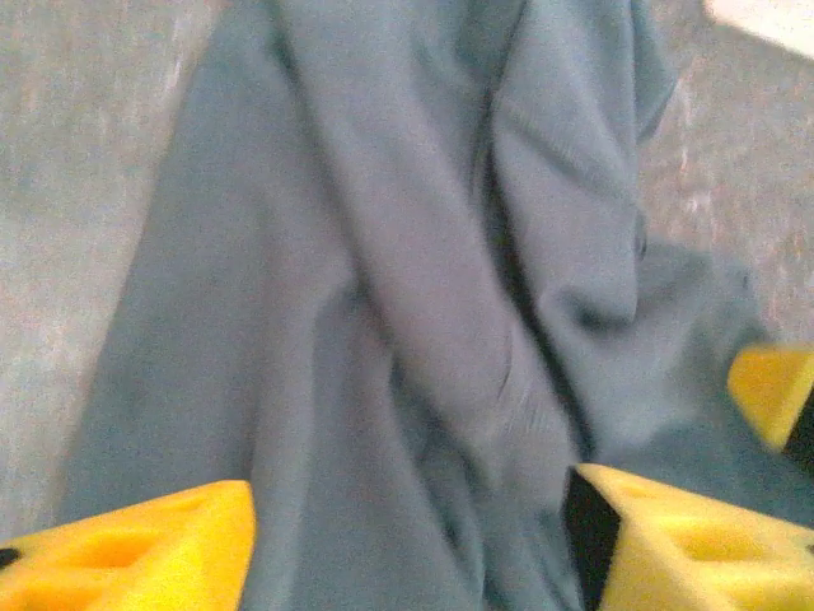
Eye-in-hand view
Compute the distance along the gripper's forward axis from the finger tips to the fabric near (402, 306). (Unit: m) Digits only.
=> 0.083
